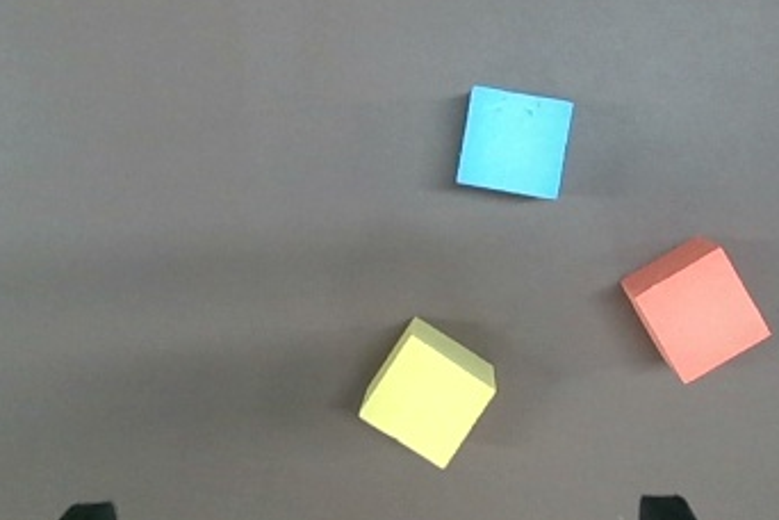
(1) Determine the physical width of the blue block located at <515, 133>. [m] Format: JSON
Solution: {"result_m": 0.061}
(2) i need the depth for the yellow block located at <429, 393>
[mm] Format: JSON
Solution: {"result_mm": 532}
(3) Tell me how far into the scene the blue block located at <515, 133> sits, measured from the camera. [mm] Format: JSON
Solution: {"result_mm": 524}
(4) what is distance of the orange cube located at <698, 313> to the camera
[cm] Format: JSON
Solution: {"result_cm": 53.5}
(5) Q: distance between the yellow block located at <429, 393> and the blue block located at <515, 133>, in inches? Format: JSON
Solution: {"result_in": 6.5}
